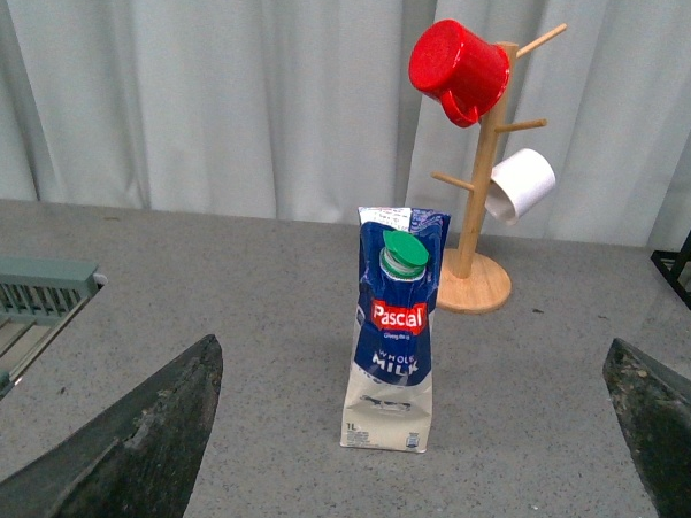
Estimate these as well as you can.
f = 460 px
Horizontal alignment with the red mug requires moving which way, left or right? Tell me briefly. Right, that's it.
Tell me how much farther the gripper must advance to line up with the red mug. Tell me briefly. The red mug: 35 cm.
